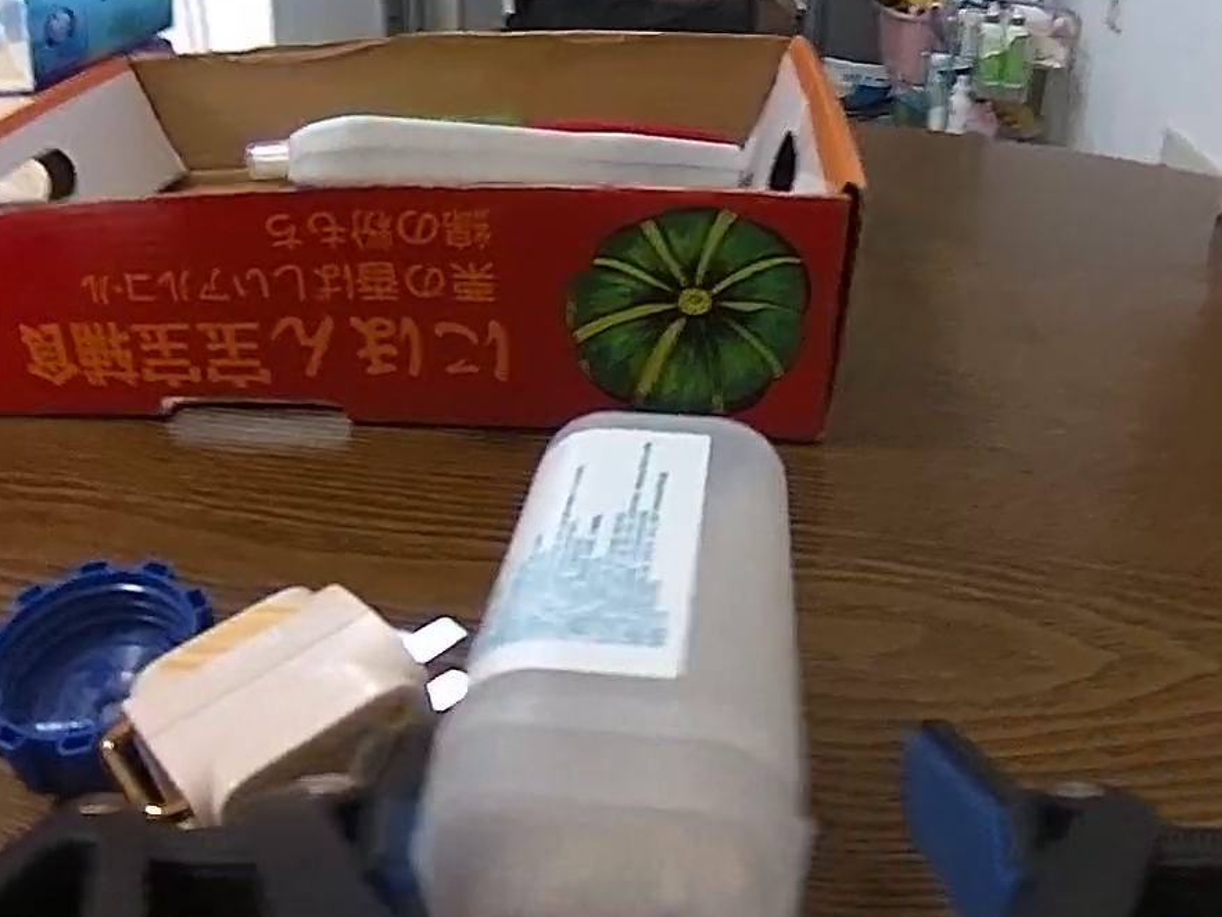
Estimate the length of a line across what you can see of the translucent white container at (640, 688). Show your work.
True size ≈ 3.9 cm
Edge pixels: (441, 721), (800, 713)
Size in pixels = √((800 - 441)² + (721 - 713)²) = 359 px
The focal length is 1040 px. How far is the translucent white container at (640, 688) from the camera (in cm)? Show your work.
Depth = focal length · true size / size in pixels = 1040 · 3.9 / 359 = 11.3 cm
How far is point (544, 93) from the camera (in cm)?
43.4
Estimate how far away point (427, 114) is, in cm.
43.9
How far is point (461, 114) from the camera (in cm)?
43.9
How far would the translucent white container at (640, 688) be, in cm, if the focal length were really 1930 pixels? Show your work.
Depth = focal length · true size / size in pixels = 1930 · 3.9 / 359 = 21.0 cm
